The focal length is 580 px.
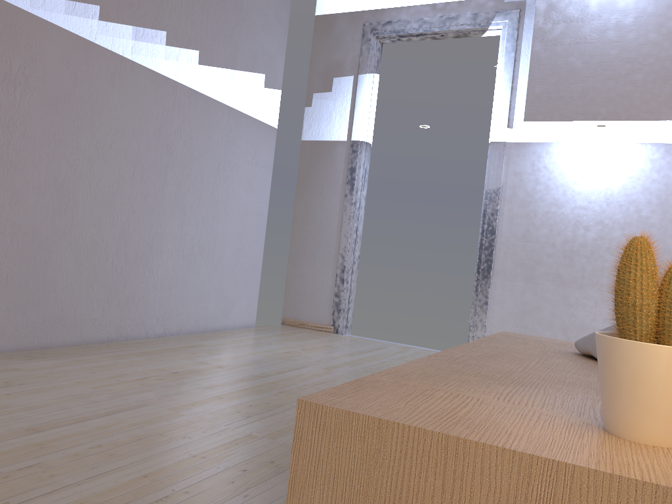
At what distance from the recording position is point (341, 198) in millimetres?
3958

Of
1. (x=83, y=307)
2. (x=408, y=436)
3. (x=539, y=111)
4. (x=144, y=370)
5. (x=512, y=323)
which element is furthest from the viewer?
(x=512, y=323)

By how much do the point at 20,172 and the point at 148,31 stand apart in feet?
3.14

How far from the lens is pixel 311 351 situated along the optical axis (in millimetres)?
3086

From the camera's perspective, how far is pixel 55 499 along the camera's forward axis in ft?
3.53

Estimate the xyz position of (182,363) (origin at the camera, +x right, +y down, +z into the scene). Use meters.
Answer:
(-0.64, 0.46, 2.41)

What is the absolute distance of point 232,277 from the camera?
139 inches

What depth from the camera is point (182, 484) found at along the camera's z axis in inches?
47.5

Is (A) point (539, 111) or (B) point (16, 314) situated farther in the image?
(A) point (539, 111)

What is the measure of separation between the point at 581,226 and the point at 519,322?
0.65m

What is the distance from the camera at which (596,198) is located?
325 cm

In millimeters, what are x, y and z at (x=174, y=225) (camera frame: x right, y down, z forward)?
(-843, -139, 3044)

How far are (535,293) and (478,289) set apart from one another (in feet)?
1.08

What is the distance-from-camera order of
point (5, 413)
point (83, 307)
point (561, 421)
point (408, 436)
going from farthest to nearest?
point (83, 307), point (5, 413), point (561, 421), point (408, 436)

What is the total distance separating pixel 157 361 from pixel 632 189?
260 cm

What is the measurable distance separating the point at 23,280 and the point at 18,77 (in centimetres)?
78

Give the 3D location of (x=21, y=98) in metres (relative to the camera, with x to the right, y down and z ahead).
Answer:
(-1.20, -0.59, 2.23)

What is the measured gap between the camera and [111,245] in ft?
8.80

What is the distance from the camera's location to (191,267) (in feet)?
10.5

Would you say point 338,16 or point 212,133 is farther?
point 338,16

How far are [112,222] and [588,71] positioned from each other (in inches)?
100

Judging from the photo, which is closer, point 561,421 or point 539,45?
point 561,421

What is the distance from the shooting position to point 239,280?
3.60m
